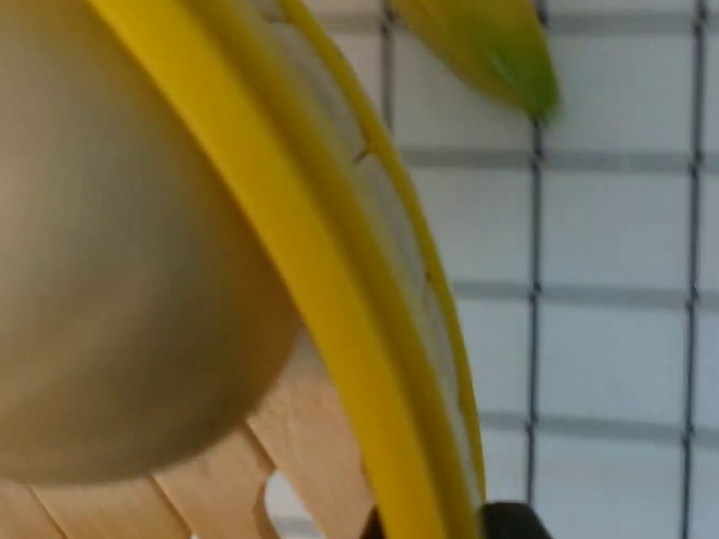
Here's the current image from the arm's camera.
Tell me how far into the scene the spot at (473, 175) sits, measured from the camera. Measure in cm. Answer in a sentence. The spot at (473, 175) appears at a camera distance of 30.2 centimetres.
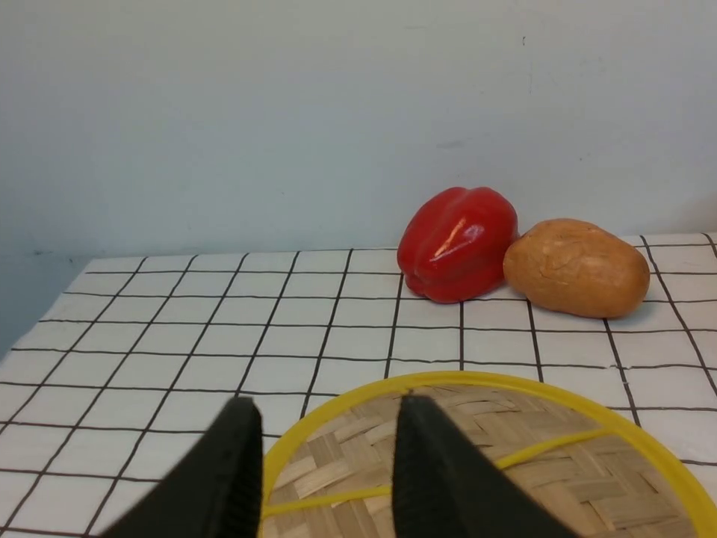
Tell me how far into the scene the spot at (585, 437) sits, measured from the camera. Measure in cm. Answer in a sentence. The spot at (585, 437) appears at a camera distance of 34.4 centimetres.
